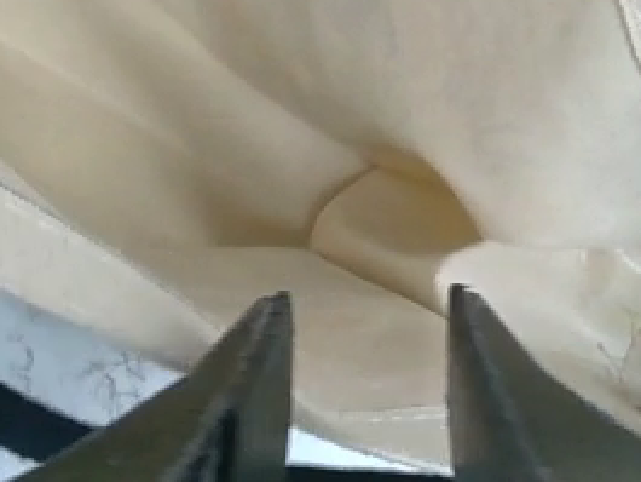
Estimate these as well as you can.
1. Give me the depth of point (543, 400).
It's 9.9 cm away.
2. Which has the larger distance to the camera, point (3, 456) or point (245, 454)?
Point (3, 456), by depth.
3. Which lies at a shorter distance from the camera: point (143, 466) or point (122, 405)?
Point (143, 466) is nearer the lens.
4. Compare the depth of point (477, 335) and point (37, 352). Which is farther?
It's point (37, 352).
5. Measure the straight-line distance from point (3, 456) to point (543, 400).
Best guess: 31.3 cm.
